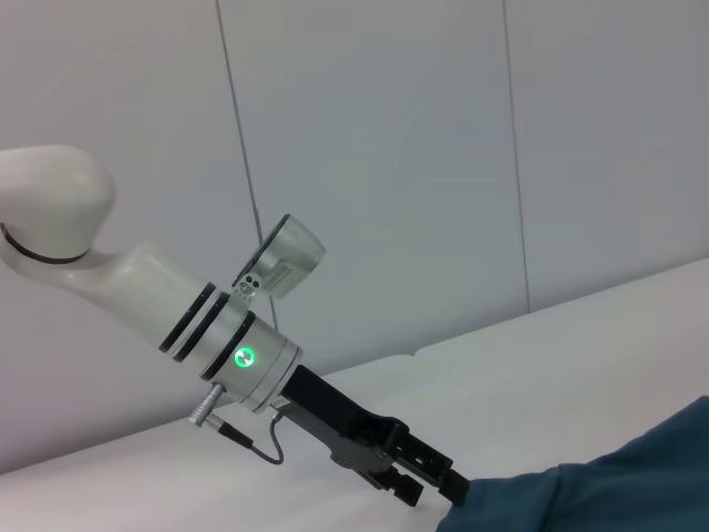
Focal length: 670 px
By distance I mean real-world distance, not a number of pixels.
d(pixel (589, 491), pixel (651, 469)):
6 centimeters
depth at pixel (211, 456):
68 centimeters
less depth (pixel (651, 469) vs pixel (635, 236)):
pixel (651, 469)
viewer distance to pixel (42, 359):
73 centimeters
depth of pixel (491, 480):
52 centimeters
